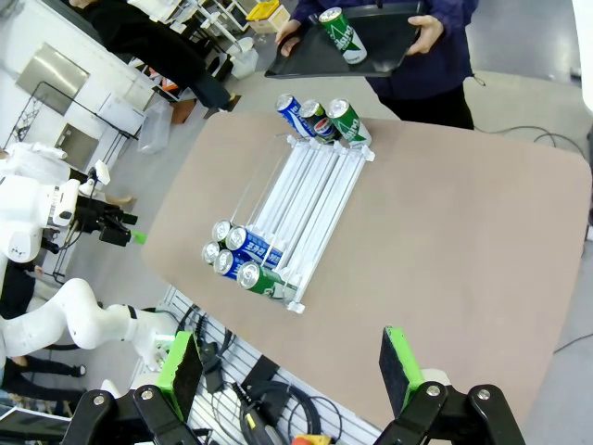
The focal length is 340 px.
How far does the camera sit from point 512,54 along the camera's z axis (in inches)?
59.73

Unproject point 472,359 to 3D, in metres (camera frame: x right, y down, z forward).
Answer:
(0.285, 0.210, 0.475)

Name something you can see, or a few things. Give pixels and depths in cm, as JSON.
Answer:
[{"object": "rack", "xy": [310, 190], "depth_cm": 77.5}]

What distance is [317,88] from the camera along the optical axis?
2.28 m

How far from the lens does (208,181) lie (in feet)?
3.37

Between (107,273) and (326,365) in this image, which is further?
(107,273)

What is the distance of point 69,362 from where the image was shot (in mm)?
3079

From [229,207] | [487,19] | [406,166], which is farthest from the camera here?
[487,19]

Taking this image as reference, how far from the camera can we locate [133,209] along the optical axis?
3066 millimetres

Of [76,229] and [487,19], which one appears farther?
[487,19]

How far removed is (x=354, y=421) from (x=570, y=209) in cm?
62.1

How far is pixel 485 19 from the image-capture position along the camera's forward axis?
1697mm

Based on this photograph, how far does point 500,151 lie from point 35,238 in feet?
3.08

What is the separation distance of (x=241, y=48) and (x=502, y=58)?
2300mm

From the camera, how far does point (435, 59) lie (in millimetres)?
719

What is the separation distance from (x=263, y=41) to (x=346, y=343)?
10.315ft

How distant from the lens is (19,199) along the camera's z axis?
0.48 m

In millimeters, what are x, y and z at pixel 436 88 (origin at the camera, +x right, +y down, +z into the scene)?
(379, -385, 812)
